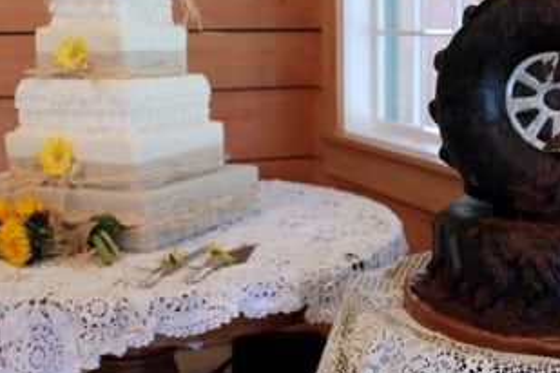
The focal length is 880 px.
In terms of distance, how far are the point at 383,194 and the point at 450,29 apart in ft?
1.62

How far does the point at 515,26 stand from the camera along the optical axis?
1062 millimetres

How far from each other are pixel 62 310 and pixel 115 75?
1.58 feet

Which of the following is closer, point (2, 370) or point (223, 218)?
point (2, 370)

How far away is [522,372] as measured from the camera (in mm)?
961

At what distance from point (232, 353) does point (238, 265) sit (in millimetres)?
1253

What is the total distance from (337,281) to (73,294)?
41 cm

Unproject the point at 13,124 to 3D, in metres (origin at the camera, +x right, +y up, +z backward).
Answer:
(-0.77, 0.18, -2.65)

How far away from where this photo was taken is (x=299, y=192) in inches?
80.8

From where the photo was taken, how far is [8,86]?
8.63ft

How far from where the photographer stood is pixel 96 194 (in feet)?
5.17

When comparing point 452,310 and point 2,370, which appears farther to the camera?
point 2,370

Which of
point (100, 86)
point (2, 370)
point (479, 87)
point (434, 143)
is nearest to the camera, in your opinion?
point (479, 87)

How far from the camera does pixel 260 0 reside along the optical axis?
9.17 feet

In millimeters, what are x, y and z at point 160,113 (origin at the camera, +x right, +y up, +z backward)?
(-218, 136, -1643)

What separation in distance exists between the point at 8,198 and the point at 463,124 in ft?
2.96

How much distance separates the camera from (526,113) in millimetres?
1106

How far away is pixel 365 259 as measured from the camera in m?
1.49

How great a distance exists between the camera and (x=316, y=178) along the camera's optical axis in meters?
2.91

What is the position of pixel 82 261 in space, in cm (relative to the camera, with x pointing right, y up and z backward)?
(-33, -12, -151)

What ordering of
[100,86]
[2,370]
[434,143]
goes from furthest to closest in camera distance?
[434,143] → [100,86] → [2,370]

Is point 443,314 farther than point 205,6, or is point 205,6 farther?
point 205,6

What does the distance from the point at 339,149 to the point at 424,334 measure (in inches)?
64.3
